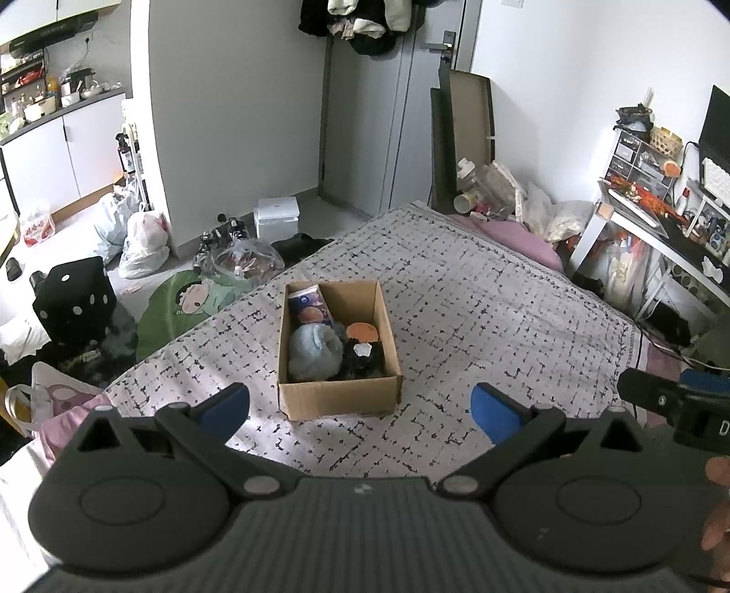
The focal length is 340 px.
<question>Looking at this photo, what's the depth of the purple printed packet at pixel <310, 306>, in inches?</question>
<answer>That's 21.4 in.</answer>
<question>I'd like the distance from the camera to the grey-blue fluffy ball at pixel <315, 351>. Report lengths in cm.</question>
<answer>It's 46.0 cm away.</answer>
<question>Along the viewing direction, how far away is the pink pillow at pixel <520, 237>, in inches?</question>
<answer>Roughly 34.5 in.</answer>
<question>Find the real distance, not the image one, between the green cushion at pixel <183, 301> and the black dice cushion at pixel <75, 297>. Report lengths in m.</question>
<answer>Best guess: 0.454 m.</answer>
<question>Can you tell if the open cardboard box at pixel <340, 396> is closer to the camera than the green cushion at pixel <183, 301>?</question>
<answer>yes</answer>
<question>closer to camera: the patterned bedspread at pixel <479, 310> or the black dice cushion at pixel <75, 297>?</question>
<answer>The closer one is the patterned bedspread.</answer>
